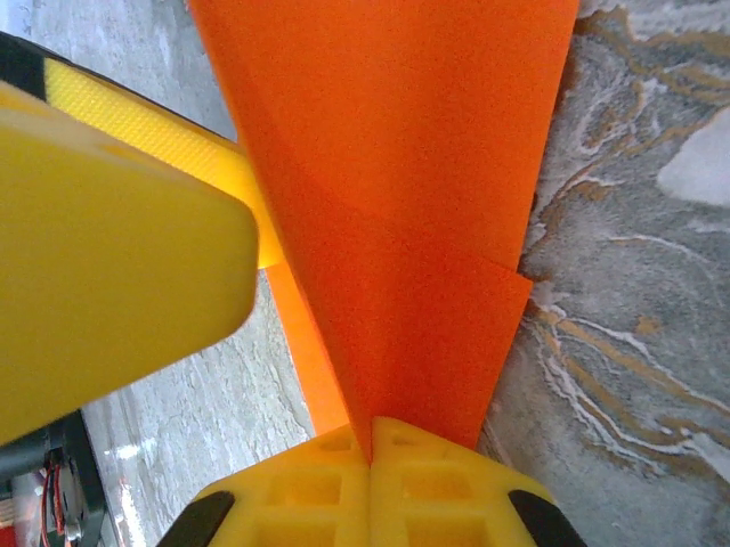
the spot at (96, 125) camera distance: 0.092 m.
depth at the spot at (597, 210): 0.066 m.
the spot at (514, 367) distance from lens: 0.076 m.
the spot at (514, 367) to the spot at (388, 463) dist: 0.027 m.
the spot at (461, 51) to the spot at (520, 47) dist: 0.010 m.
3D distance between the spot at (608, 452) and the spot at (96, 125): 0.112 m.
the spot at (520, 47) z distance from camera: 0.070 m.
the spot at (388, 463) distance to camera: 0.071 m.
